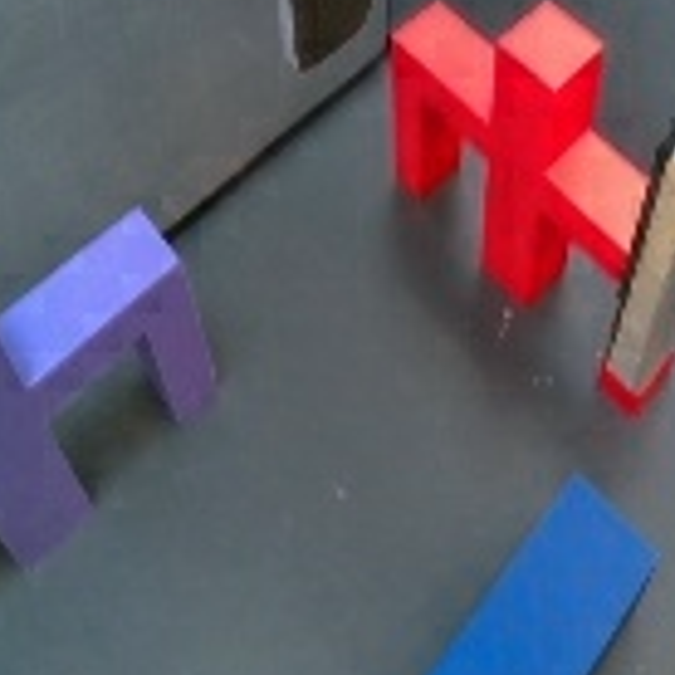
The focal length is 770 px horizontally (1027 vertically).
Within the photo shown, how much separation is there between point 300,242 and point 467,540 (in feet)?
0.468

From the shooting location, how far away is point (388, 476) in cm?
32.2

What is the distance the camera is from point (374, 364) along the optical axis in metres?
0.348

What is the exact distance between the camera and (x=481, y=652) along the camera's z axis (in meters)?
0.249

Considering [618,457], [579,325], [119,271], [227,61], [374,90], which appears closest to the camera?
[119,271]

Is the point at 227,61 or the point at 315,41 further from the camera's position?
the point at 227,61

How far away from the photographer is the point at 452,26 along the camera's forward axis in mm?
347

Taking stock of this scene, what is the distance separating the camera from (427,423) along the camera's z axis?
1.090 feet

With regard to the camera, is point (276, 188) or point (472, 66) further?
point (276, 188)

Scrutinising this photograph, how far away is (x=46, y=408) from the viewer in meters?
0.283

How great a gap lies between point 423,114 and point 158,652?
0.211m

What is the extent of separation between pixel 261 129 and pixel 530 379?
0.565 feet

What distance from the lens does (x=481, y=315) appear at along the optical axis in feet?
1.167

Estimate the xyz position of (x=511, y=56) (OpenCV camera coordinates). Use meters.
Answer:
(0.067, -0.081, 0.288)

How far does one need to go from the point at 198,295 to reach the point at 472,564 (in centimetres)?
16.2

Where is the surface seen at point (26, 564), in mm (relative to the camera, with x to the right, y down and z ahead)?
(-121, 67, 314)

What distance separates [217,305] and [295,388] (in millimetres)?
54

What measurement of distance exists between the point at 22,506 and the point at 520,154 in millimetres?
217

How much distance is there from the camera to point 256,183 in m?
0.405

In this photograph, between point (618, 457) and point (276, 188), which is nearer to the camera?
point (618, 457)

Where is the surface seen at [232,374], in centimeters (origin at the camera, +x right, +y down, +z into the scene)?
(-4.6, 1.2, 35.2)

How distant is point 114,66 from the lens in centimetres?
37.2

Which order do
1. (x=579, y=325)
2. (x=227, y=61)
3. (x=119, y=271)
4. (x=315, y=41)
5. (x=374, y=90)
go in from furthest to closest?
(x=374, y=90) > (x=227, y=61) > (x=579, y=325) > (x=119, y=271) > (x=315, y=41)
